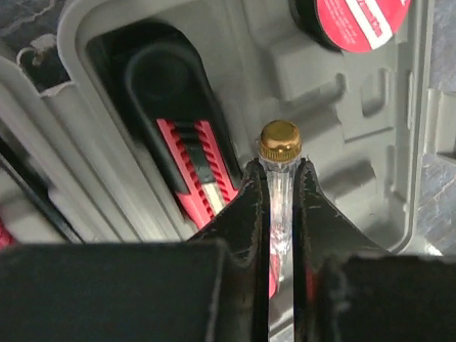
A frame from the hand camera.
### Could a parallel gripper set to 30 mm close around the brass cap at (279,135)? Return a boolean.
true

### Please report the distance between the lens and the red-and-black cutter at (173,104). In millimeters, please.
119

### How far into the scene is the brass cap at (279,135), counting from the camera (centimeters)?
12.8

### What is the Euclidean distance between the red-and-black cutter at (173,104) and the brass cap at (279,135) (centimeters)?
3.4

